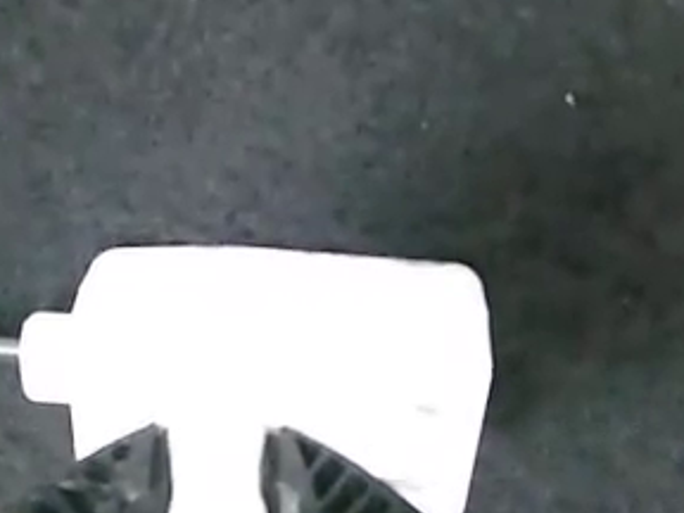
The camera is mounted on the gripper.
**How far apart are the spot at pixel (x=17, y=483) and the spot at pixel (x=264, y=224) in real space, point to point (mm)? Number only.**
60

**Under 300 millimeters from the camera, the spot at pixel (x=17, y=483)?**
yep

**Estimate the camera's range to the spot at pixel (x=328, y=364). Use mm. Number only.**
129

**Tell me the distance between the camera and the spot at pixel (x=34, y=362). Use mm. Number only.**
137

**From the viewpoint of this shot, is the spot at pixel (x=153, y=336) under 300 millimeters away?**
yep

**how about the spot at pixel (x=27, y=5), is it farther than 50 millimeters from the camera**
yep

